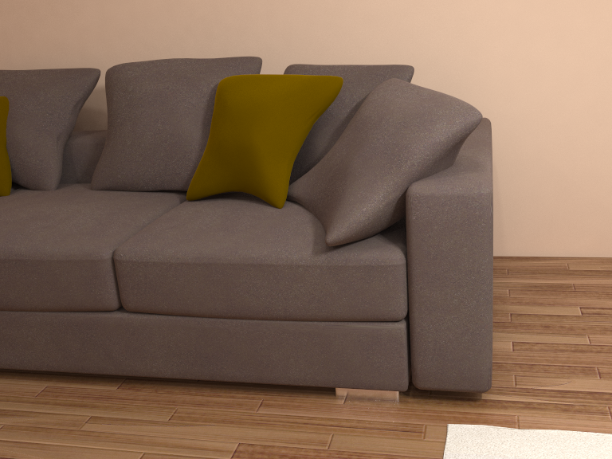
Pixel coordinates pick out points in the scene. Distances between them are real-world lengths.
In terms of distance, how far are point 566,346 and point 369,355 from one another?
85cm

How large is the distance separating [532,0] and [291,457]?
7.56ft

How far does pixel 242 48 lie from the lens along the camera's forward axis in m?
3.60

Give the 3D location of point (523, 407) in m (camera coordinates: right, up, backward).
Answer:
(0.71, -0.58, -2.31)

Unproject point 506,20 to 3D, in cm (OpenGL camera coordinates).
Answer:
(93, 97, -326)

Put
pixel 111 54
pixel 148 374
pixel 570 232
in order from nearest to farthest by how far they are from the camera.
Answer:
1. pixel 148 374
2. pixel 570 232
3. pixel 111 54

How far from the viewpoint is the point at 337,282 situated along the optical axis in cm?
228

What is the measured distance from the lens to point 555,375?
2.48 m

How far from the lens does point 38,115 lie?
3409 mm

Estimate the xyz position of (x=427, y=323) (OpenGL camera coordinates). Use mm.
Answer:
(390, -302, -2261)

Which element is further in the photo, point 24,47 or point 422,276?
point 24,47

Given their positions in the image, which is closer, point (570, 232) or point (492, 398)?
point (492, 398)

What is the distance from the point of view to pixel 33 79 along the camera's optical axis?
11.6ft

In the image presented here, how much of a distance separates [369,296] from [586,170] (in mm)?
1680

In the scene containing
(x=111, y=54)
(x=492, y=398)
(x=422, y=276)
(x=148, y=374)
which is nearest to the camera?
(x=422, y=276)

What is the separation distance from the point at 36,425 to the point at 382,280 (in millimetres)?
1291

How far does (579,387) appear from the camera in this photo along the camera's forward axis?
7.87ft

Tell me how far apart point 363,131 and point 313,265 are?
50 cm

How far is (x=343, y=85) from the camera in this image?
2.88 m

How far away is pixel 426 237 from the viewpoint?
85.5 inches

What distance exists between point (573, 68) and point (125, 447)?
99.3 inches

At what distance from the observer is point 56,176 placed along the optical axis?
3363 millimetres

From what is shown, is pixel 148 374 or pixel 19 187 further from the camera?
pixel 19 187
